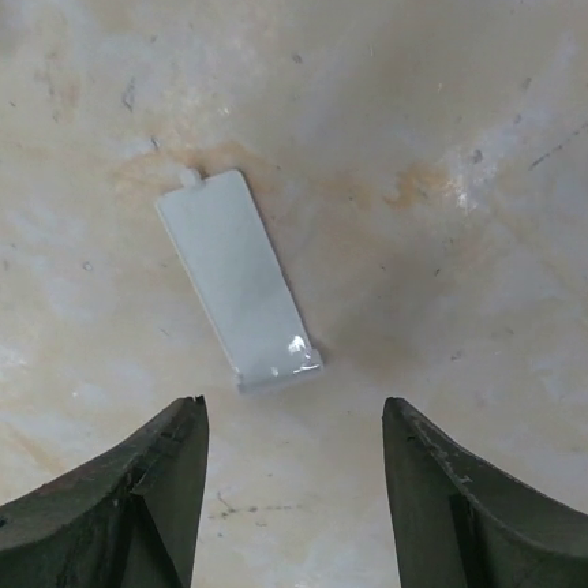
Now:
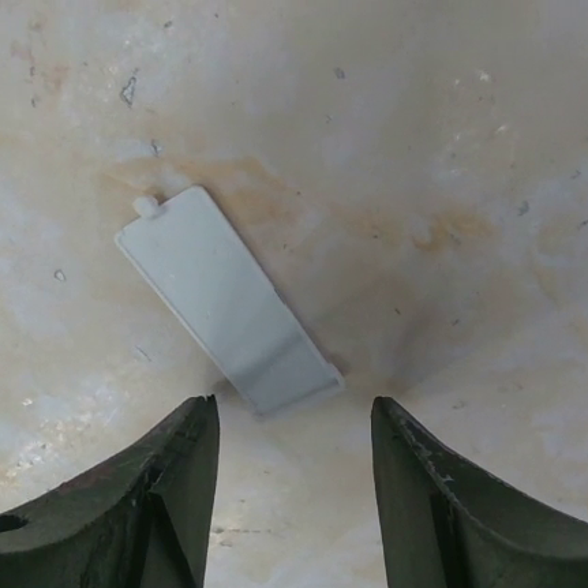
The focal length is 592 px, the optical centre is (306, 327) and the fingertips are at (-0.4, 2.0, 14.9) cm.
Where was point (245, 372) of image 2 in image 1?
[248, 346]
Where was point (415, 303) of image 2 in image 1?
[397, 257]
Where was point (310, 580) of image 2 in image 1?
[345, 558]
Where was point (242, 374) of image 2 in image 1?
[245, 348]
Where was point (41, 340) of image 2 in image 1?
[77, 329]
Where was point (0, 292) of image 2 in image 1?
[40, 288]
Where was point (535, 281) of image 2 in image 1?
[502, 224]
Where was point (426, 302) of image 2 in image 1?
[406, 255]
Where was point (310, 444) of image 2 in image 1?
[325, 411]
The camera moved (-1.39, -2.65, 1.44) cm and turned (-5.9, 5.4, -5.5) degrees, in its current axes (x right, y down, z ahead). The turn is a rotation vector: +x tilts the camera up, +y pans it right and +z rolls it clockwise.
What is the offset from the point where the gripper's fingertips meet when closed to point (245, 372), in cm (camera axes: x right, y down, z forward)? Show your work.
In image 1: (248, 346)
Lens distortion: small
Corrected for the turn = (248, 346) rotated by (5.9, -5.4, 5.5) degrees = (192, 276)
Disparity in y = 276 - 372 = -96 px
Pixels from centre = 276 - 327 = -51 px
Depth = (focal length * move down - pixels from centre * move ahead) / disparity = (592 * (-2.65) - (-51) * 1.44) / (-96) = (-1568.8 - (-73.44)) / (-96) = -1495.36 / (-96) = 15.6 cm
Right of the camera = (x - centre x) * depth / focal length = (245 - 306) * 15.6 / 592 = -1.6 cm
Down from the camera = (y - centre y) * depth / focal length = (372 - 327) * 15.6 / 592 = 1.2 cm
Offset = (right, down, depth) - fingertips = (-1.6, 1.2, 15.6) - (-0.4, 2.0, 14.9) = (-1.2, -0.8, 0.7) cm
Between the fingers? maybe
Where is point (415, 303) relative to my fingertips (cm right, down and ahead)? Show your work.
In image 1: (397, 257)
Lens distortion: small
Corrected for the turn = (397, 257) rotated by (5.9, -5.4, 5.5) degrees = (351, 202)
Disparity in y = 202 - 303 = -101 px
Pixels from centre = 202 - 327 = -125 px
Depth = (focal length * move down - pixels from centre * move ahead) / disparity = (592 * (-2.65) - (-125) * 1.44) / (-101) = (-1568.8 - (-180)) / (-101) = -1388.8 / (-101) = 13.8 cm
Right of the camera = (x - centre x) * depth / focal length = (415 - 306) * 13.8 / 592 = 2.5 cm
Down from the camera = (y - centre y) * depth / focal length = (303 - 327) * 13.8 / 592 = -0.6 cm
Offset = (right, down, depth) - fingertips = (2.5, -0.6, 13.8) - (-0.4, 2.0, 14.9) = (2.9, -2.6, -1.1) cm
Between the fingers? no
